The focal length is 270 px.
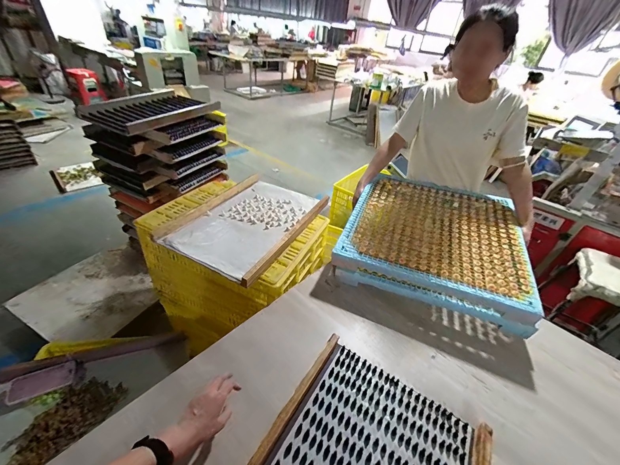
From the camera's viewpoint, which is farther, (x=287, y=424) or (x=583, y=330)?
(x=583, y=330)

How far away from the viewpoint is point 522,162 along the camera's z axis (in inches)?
37.88

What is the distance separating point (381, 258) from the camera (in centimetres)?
85.2

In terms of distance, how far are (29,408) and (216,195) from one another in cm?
86.6

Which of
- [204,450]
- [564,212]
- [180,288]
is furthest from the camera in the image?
[564,212]

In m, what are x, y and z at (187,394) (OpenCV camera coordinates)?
(-0.290, 0.384, 0.635)

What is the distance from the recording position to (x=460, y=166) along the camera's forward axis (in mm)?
1122

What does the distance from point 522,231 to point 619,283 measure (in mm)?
542

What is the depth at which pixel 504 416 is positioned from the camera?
0.631 meters

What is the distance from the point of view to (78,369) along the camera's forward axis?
0.858 metres

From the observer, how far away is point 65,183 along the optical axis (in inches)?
78.54

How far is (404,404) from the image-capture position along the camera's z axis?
0.634 meters

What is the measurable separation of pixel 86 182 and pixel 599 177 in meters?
3.204

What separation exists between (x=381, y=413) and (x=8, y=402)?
3.441ft

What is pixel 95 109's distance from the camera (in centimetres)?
121.7

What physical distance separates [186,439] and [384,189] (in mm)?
1036

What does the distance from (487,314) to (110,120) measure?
158.2 centimetres

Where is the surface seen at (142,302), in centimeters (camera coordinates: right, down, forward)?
(-87.1, 36.3, 139.5)

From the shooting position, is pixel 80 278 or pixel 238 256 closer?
pixel 238 256

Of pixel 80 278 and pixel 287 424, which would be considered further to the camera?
pixel 80 278

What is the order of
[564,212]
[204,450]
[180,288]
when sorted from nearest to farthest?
[204,450]
[180,288]
[564,212]

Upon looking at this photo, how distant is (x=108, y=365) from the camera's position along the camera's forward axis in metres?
0.908

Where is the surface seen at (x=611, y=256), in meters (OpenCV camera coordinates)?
(1.412, 0.115, 1.255)
